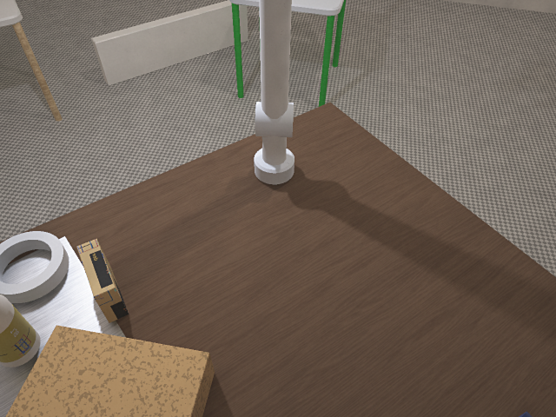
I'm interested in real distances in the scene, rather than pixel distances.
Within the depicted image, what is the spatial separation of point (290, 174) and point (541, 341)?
438 mm

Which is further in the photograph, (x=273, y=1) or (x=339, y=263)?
(x=339, y=263)

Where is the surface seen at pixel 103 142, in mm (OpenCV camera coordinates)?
(-719, -271, 1806)

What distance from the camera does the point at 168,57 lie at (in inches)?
84.97

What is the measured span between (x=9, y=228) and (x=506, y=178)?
1.831 metres

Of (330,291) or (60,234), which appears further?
(60,234)

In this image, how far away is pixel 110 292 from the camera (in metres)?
0.540

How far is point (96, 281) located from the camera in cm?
54.5

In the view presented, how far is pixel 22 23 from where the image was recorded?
2.480 m

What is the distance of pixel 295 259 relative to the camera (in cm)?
65.4

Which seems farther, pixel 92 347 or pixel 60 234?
pixel 60 234

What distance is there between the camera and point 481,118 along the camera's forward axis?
1.943 metres

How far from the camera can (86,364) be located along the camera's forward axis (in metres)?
0.485

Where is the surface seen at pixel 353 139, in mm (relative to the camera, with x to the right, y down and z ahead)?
(144, -132, 839)

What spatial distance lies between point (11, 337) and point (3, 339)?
0.40 inches

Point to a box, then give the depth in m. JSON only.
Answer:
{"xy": [102, 281], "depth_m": 0.545}

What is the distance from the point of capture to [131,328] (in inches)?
22.76

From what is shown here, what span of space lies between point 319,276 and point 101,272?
0.296m
